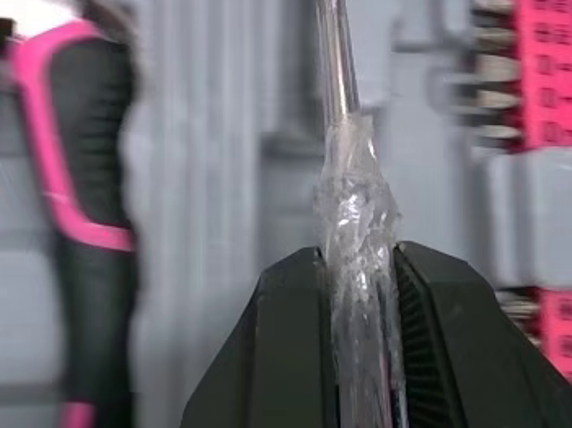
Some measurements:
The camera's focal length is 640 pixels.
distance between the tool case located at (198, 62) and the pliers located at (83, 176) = 3.2 centimeters
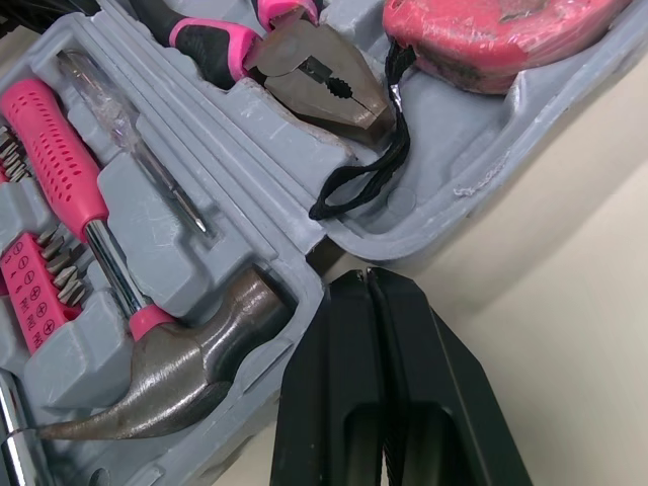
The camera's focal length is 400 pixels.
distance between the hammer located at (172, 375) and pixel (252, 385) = 2.4 centimeters
